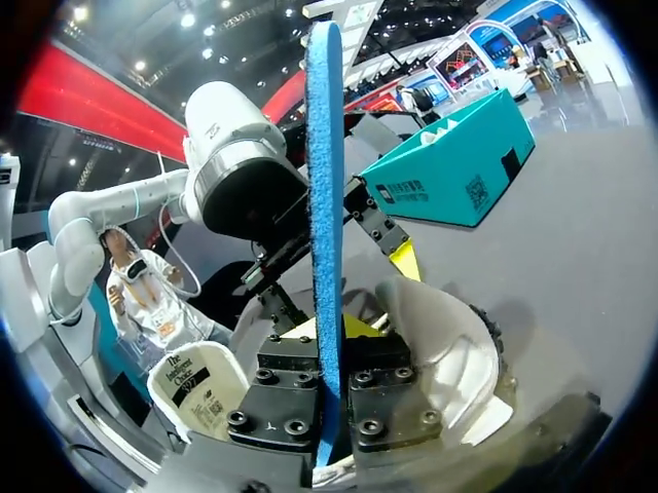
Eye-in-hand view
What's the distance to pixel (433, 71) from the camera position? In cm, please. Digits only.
509.5
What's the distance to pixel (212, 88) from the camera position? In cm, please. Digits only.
21.9
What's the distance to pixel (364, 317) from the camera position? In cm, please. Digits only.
29.0
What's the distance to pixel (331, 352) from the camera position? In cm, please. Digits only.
6.8
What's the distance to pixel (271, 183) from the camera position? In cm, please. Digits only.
13.9
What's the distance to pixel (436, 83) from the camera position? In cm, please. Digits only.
539.5
